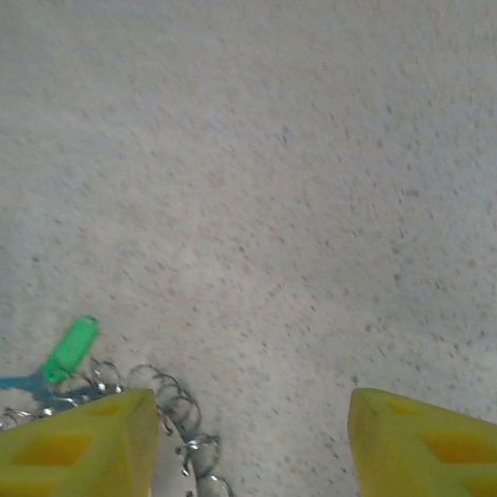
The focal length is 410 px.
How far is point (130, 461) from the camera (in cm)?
7.6
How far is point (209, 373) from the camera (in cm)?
25.3
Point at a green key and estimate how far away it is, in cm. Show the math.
Pixel: (66, 357)
Endpoints: (49, 382), (92, 317)
Apparent size = √((92 - 49)² + (382 - 317)²) = 78 px
Physical size ≈ 5.0 cm
Distance = focal length · physical size / apparent size = 410 · 5.0 / 78 = 26.3 cm
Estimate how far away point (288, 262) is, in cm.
27.2
